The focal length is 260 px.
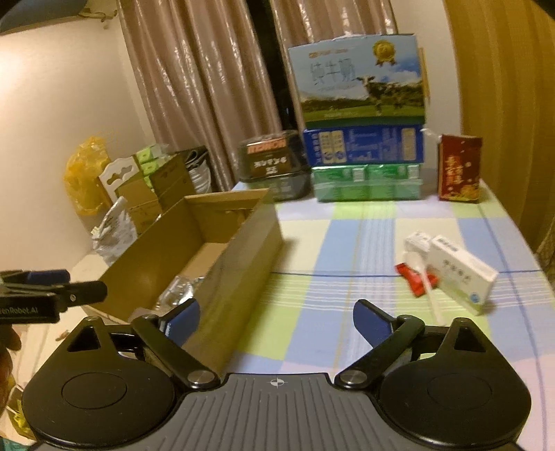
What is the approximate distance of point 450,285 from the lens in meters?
0.323

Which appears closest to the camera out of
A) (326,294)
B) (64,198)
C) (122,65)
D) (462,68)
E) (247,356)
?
(247,356)

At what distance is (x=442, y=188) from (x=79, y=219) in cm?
186.8

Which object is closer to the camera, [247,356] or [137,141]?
[247,356]

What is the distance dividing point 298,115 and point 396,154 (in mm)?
1111

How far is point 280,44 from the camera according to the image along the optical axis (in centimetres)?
121.1

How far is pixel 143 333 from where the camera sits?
7.5 cm

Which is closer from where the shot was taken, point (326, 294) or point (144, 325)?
point (144, 325)

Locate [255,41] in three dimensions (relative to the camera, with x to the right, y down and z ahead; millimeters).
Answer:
(-127, -1164, 1190)

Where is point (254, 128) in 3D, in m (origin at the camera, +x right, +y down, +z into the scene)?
(-0.149, -0.737, 1.596)

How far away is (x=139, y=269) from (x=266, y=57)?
4.838 ft

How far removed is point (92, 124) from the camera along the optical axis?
1350mm

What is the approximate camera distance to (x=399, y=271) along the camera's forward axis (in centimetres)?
39.1

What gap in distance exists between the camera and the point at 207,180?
1.659 m

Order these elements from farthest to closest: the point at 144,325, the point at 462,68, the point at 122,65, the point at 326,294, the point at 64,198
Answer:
the point at 122,65, the point at 64,198, the point at 462,68, the point at 326,294, the point at 144,325

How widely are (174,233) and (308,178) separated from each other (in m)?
0.362

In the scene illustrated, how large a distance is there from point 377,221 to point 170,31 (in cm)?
180.8

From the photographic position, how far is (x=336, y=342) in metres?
0.327

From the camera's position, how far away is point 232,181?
1.817 meters

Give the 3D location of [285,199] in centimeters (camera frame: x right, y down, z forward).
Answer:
(2.3, -11.0, 69.9)

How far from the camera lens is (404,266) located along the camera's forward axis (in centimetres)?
38.7

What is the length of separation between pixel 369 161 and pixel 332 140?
9.8 cm

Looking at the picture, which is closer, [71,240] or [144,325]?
[144,325]
